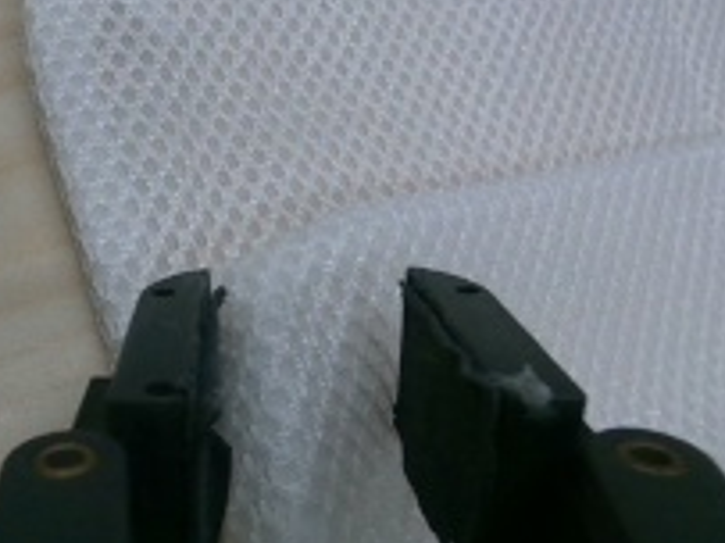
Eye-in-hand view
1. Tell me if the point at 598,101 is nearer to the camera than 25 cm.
Yes
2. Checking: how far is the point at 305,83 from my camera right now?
14.3 cm
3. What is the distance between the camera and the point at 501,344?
8.4 cm
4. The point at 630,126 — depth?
18.5 cm
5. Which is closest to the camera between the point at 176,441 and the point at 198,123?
The point at 176,441
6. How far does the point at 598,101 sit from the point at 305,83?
7.5 cm
